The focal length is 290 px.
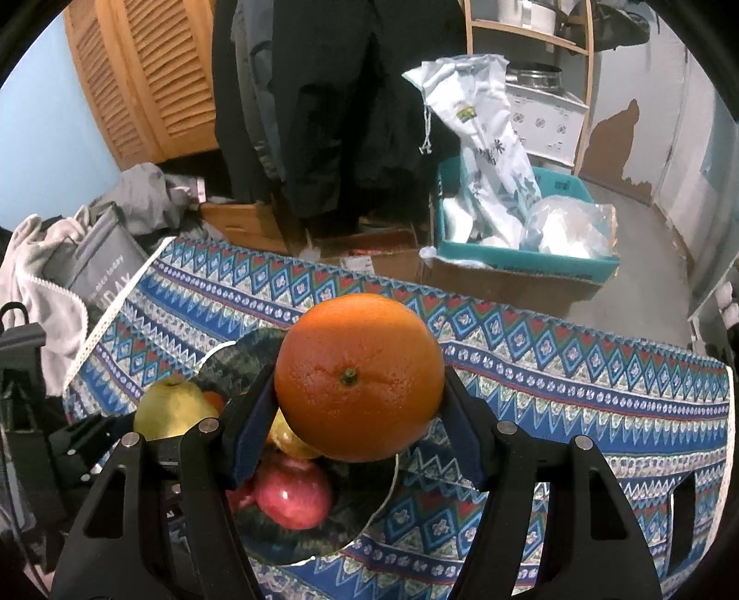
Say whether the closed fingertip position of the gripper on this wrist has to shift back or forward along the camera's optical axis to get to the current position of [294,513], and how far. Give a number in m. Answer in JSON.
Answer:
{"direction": "forward", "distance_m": 0.042}

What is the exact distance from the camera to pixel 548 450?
0.062m

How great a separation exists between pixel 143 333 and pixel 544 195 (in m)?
0.835

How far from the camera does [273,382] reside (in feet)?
0.339

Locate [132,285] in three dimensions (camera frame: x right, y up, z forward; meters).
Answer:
(-0.419, 0.024, 0.409)

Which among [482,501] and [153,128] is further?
[153,128]

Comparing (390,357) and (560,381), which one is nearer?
(390,357)

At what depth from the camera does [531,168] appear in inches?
18.40

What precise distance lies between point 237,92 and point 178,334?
454 millimetres

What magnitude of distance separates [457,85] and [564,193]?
0.382 meters

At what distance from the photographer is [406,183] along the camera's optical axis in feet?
1.750

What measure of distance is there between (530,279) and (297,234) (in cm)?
69.3

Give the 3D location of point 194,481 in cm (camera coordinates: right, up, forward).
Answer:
(-3.9, -4.4, 5.0)

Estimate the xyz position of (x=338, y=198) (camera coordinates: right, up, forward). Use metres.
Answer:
(-0.037, 0.201, 0.549)

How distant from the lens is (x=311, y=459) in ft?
0.714

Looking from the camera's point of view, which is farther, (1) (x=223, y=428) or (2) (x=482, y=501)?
(2) (x=482, y=501)

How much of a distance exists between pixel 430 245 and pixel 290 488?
0.413 m

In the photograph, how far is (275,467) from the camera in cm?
19.9

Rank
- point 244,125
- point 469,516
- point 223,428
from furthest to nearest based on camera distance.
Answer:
point 244,125
point 469,516
point 223,428

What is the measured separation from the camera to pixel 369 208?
796 millimetres

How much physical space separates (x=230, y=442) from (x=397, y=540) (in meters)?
0.204

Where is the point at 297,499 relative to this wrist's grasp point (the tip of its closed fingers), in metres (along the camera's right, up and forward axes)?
(-0.047, -0.119, 0.048)

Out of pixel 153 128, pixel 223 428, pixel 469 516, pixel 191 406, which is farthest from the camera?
pixel 153 128

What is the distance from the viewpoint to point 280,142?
456 mm

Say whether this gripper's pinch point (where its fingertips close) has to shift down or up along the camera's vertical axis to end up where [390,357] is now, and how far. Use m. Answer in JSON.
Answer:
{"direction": "up", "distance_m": 0.018}

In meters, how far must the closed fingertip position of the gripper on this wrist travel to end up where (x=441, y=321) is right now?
0.204

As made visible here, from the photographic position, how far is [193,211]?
837 millimetres
